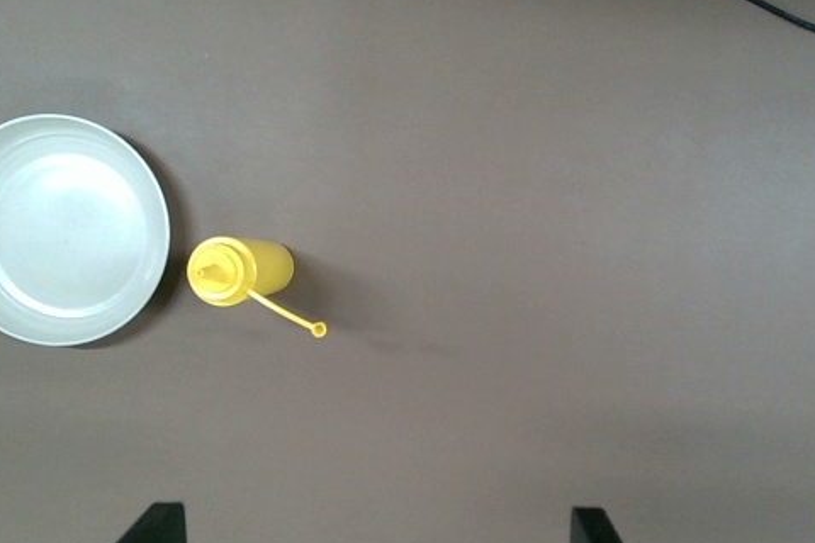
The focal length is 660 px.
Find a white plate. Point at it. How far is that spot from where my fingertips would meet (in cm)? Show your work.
Where the fingertips would meet: pixel (383, 521), depth ~ 16.4 cm
White plate: pixel (55, 221), depth ~ 57.8 cm
Ahead = object depth - fingertip depth = 57.8 - 16.4 = 41.4 cm
Right of the fingertips ~ -31.9 cm
Down from the fingertips ~ -11.4 cm
Distance = sqrt(ahead**2 + right**2 + down**2) = sqrt(41.4**2 + (-31.9)**2 + (-11.4)**2) = 53.5 cm
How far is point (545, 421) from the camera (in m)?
0.597
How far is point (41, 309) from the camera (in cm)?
57.9
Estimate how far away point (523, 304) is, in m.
0.590
